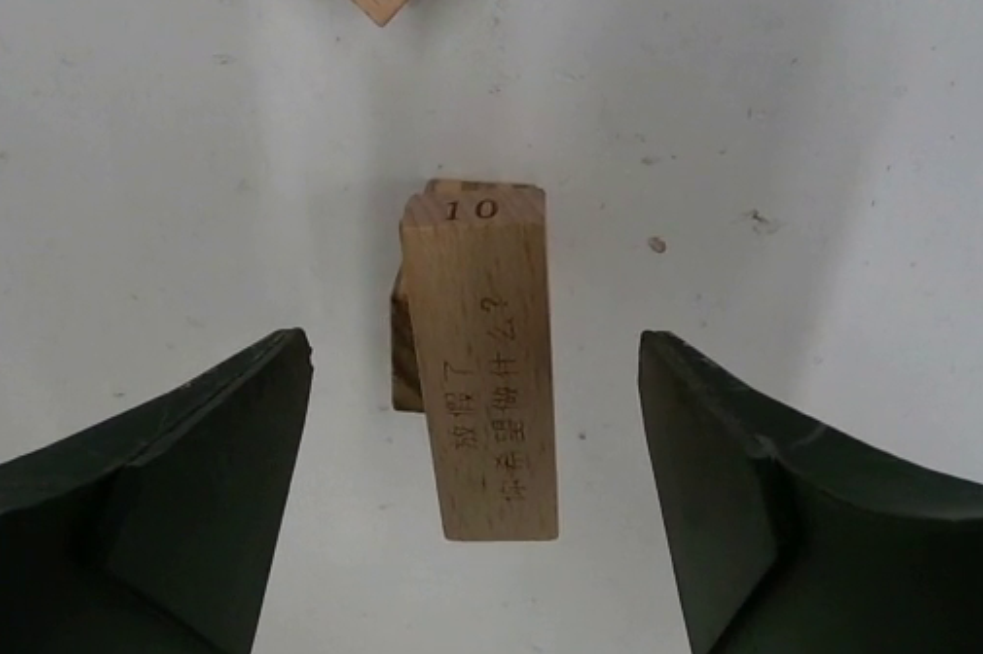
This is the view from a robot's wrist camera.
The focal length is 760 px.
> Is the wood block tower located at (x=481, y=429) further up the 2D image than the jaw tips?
no
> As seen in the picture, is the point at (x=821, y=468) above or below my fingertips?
below
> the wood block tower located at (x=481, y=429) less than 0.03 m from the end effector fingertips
yes
